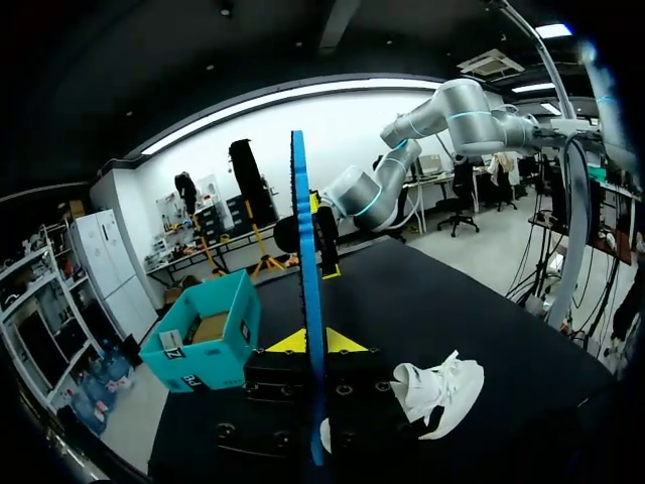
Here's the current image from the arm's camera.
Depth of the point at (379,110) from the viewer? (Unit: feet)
9.7 ft
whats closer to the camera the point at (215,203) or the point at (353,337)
the point at (353,337)
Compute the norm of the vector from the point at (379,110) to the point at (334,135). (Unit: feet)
3.2 ft
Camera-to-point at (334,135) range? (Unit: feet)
9.7 ft
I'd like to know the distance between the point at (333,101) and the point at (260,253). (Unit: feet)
8.8 ft
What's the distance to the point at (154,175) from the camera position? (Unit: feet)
8.6 ft
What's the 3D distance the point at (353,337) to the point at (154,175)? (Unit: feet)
12.6 ft
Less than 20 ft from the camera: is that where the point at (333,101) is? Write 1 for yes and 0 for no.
1
